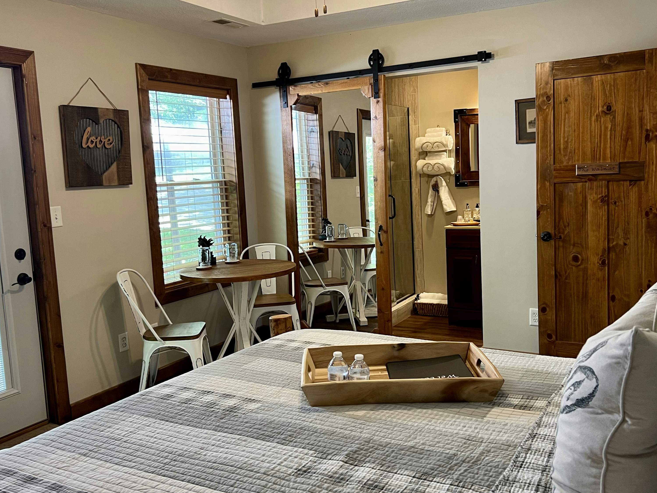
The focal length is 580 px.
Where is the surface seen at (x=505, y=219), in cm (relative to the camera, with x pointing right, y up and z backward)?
(125, 19, -403)

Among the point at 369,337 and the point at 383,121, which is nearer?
the point at 369,337

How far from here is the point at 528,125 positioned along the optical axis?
3.88m

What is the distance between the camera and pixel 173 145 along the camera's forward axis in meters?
4.26

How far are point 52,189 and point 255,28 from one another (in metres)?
1.88

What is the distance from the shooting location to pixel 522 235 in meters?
3.98

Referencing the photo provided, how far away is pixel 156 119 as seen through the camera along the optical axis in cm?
412

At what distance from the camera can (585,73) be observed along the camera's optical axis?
345 centimetres

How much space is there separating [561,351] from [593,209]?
3.08ft

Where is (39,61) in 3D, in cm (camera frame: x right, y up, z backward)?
(-165, 106, -335)

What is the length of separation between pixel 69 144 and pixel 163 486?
8.91 ft

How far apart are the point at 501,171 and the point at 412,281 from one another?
1501 mm

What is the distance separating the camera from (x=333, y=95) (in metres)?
4.65

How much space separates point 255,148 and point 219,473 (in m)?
3.92

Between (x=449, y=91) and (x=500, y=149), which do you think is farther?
(x=449, y=91)

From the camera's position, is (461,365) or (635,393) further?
(461,365)

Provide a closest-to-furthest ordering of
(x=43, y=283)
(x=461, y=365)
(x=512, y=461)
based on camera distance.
(x=512, y=461)
(x=461, y=365)
(x=43, y=283)

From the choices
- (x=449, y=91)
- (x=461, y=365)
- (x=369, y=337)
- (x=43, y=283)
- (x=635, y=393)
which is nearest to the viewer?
(x=635, y=393)

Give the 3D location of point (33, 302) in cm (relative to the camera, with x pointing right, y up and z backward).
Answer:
(-169, -32, -338)

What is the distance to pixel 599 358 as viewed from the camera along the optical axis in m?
1.04

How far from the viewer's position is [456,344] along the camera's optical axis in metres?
2.07

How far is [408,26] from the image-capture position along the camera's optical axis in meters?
4.24

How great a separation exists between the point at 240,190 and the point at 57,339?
75.9 inches
